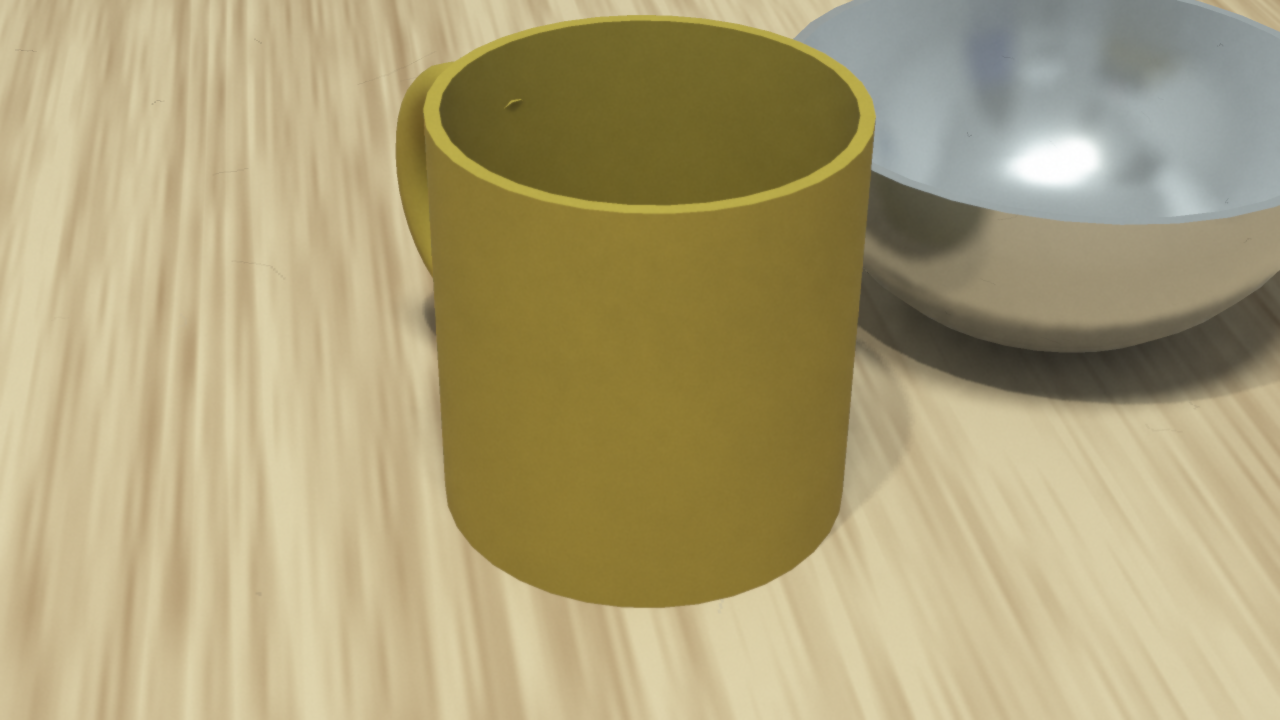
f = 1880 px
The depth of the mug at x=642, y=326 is 343 mm.
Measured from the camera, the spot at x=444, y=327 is 375 mm away.
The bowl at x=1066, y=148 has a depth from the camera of 517 mm.
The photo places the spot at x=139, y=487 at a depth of 412 mm.
